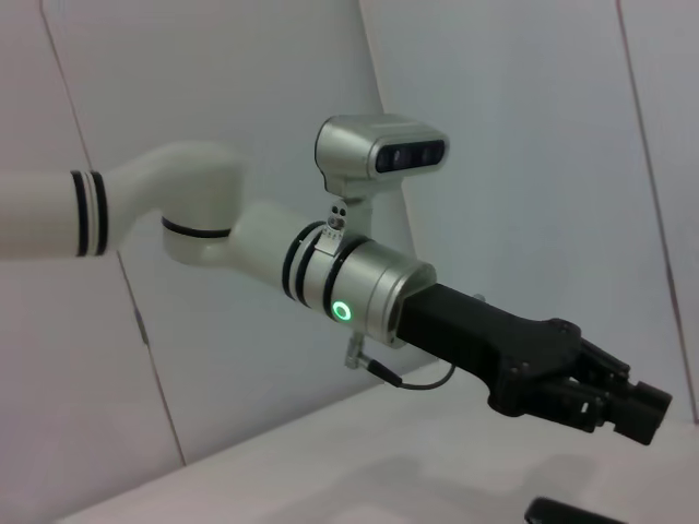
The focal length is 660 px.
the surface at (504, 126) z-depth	29 inches
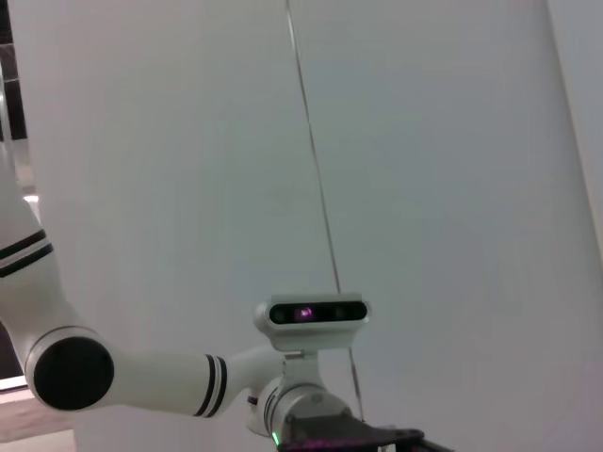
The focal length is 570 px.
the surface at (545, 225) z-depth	32 inches
